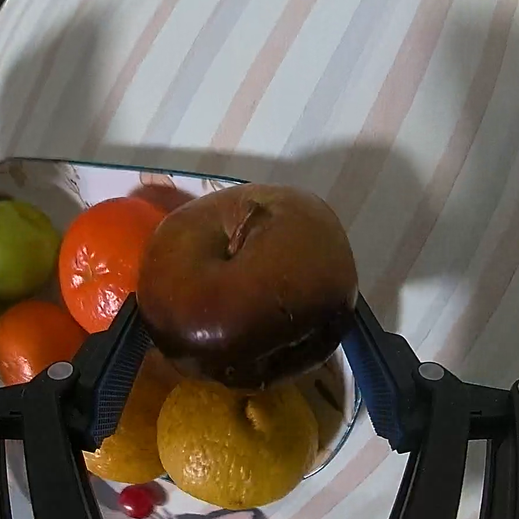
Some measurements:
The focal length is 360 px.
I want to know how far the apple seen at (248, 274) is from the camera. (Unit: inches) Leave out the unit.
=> 3.2
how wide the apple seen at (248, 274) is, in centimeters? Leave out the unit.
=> 5.7
